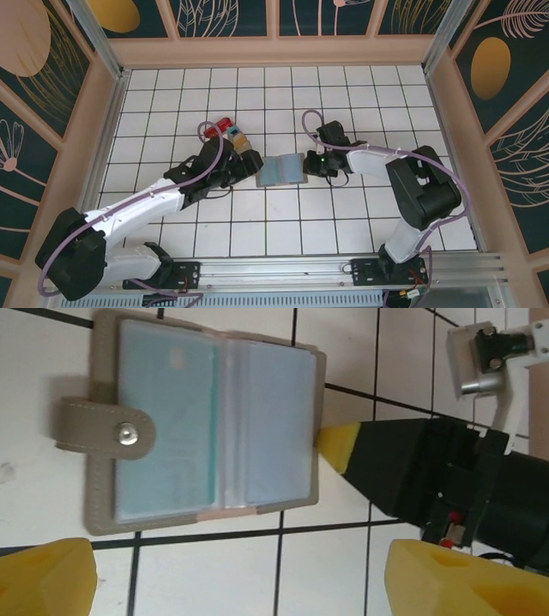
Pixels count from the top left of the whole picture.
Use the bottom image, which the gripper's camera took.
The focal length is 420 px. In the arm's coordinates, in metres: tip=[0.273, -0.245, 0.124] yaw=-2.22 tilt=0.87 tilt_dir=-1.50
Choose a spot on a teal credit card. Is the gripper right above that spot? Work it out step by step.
Teal credit card: at (168, 415)
Spot straight below the gripper: (62, 499)
Error right in the picture ≈ 0.048 m
Error up in the picture ≈ 0.038 m
Picture right, in the arm's axes = (cos(yaw), sin(yaw)) = (cos(-2.22), sin(-2.22)) = (-0.605, -0.797)
Picture up, in the arm's axes = (-sin(yaw), cos(yaw)) = (0.797, -0.605)
Move = error right · picture right + error up · picture up = 0.048 · (-0.605, -0.797) + 0.038 · (0.797, -0.605) = (0.001, -0.061) m
Target = tip + move = (0.273, -0.245) + (0.001, -0.061) = (0.274, -0.306) m
Length of the move = √(0.001² + (-0.061)²) = 0.061 m
Lined up (within 0.02 m)? 0.061 ≥ 0.02, so no
